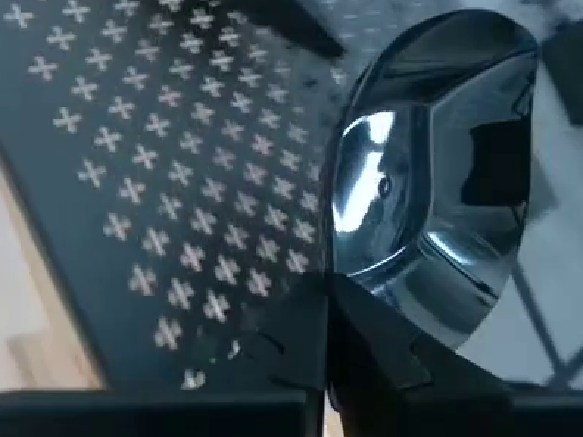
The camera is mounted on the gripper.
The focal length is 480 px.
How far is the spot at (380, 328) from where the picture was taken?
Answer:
Looks like 7.7 centimetres.
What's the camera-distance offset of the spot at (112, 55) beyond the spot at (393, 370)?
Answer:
Something like 7.9 centimetres.
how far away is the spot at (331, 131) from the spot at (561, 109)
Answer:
Looks like 253.8 centimetres.
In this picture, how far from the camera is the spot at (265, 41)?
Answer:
The depth is 17.4 centimetres.
